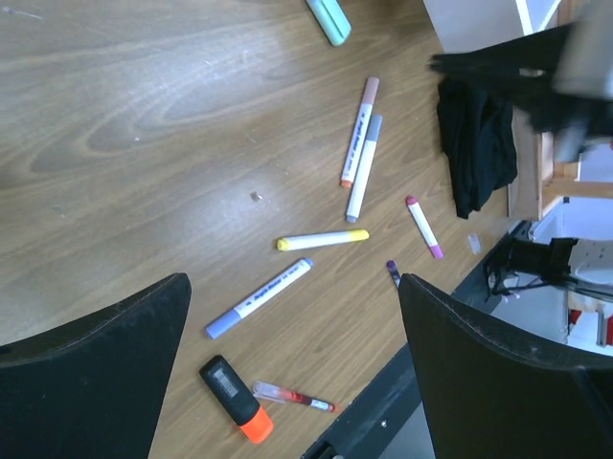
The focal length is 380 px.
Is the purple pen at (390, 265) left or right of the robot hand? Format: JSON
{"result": "right"}
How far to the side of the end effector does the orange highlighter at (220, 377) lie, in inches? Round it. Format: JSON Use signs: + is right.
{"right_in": -3}
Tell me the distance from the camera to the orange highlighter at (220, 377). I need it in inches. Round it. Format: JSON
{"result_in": 13}
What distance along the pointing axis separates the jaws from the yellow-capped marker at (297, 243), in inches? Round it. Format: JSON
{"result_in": 6}
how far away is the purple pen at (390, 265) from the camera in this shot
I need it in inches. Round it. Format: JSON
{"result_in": 19}
